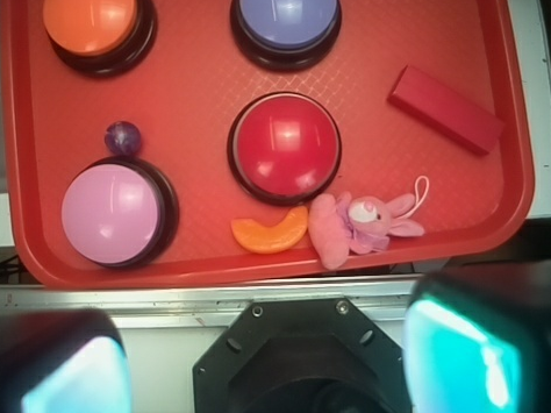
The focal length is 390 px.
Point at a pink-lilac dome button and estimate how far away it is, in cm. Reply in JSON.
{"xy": [112, 213], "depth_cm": 26.1}
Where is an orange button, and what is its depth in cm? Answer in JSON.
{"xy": [92, 13], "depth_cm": 26.1}
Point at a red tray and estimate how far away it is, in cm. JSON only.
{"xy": [191, 161], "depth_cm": 29.7}
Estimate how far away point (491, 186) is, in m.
0.310
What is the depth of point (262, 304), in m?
0.272
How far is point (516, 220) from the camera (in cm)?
30.3
